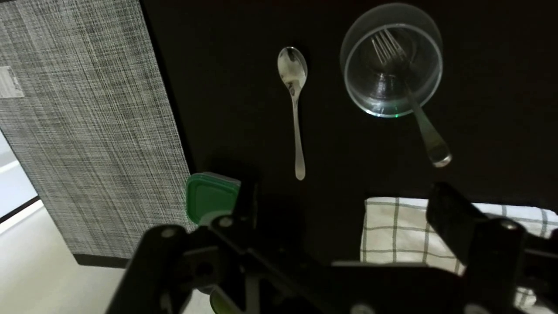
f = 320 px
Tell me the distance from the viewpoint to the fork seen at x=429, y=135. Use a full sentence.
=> The depth of the fork seen at x=429, y=135 is 221 mm.
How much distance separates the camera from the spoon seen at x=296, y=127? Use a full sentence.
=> The camera sees the spoon seen at x=296, y=127 at a depth of 395 mm.
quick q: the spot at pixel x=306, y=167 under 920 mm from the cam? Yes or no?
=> Yes
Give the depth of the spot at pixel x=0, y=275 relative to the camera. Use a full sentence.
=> The distance from the camera to the spot at pixel x=0, y=275 comes out to 683 mm.
